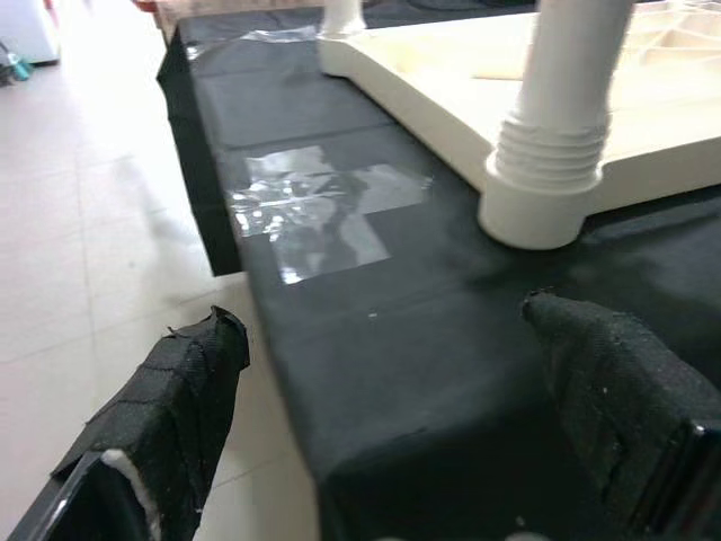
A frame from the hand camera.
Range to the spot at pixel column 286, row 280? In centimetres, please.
22.3
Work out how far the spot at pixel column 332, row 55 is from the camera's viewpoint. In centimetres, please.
45.5
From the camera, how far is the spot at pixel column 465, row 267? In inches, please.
8.9
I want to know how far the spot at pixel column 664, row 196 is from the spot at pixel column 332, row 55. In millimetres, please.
329
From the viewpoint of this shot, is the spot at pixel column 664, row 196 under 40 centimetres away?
yes
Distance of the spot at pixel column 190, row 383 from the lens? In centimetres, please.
7.6
